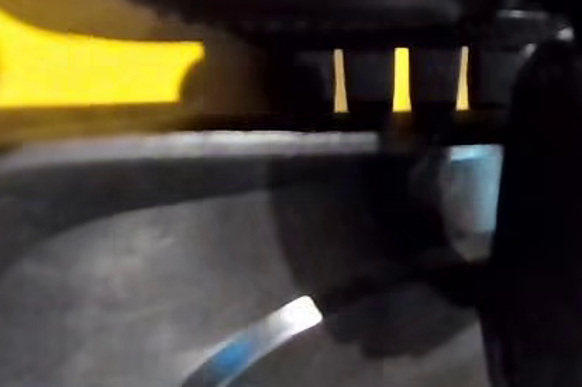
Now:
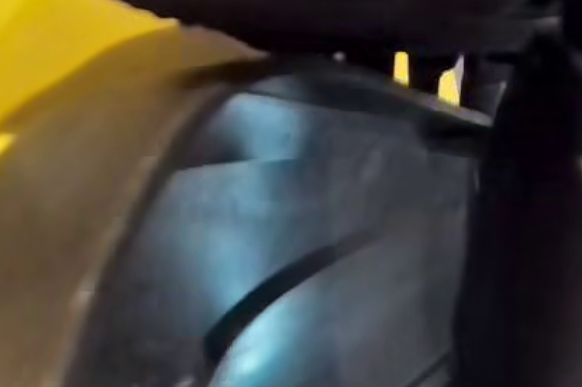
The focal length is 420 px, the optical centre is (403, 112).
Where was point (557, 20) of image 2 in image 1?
on the gripper
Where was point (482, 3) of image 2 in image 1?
on the gripper
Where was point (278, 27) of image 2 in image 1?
on the gripper
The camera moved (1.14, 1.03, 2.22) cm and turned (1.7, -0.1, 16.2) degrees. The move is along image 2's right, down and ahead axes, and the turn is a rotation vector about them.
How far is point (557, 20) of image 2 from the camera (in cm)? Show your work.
Match in image 1: it moves with the camera, so can't triangulate
Estimated depth ~ 5.7 cm
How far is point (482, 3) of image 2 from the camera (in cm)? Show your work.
Match in image 1: it moves with the camera, so can't triangulate
Estimated depth ~ 5.6 cm
